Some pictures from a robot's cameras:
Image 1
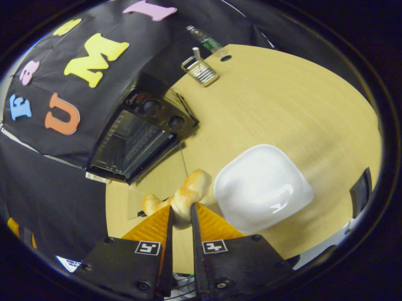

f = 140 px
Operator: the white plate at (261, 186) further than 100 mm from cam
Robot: Yes
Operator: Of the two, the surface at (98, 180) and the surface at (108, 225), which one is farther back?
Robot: The surface at (98, 180)
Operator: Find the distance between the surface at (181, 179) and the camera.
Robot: 308 mm
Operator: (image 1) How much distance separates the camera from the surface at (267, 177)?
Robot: 191 mm
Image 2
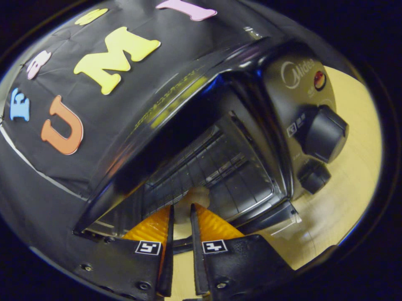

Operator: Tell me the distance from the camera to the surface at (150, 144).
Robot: 71 mm
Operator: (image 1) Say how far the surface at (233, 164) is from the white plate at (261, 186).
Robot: 71 mm
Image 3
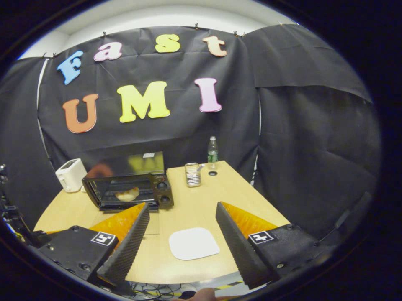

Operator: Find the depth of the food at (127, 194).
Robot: 469 mm
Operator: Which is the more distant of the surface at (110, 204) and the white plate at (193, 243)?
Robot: The surface at (110, 204)
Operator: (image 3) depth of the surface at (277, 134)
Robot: 934 mm
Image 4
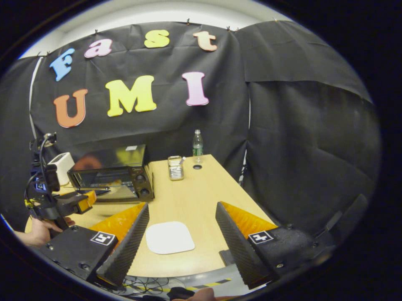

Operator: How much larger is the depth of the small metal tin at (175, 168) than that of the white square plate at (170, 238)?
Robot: 344 mm
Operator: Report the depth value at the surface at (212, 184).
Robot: 614 mm
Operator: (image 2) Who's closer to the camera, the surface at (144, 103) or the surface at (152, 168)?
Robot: The surface at (152, 168)
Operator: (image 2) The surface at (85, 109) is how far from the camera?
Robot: 406 mm
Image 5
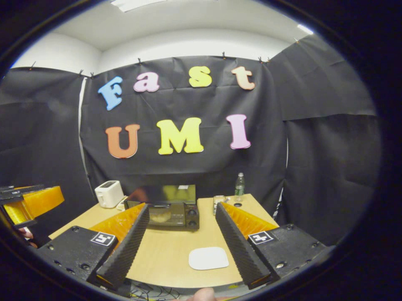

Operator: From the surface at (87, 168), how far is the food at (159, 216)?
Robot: 922 mm
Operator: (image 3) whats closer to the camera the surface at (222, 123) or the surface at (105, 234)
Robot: The surface at (105, 234)
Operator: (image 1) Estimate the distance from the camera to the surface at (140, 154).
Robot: 388 mm
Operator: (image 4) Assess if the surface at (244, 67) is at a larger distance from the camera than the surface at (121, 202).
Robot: Yes
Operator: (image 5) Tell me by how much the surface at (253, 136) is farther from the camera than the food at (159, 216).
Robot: 547 mm
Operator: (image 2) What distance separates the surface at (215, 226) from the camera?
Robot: 93 mm
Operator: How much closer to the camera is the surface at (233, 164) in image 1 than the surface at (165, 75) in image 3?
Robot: 578 mm
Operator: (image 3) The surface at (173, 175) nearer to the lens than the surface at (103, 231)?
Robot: No
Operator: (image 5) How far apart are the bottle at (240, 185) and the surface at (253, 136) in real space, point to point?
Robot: 489 mm
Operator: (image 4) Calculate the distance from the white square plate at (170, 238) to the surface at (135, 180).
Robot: 265 mm
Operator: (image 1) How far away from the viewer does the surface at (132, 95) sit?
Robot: 213 mm
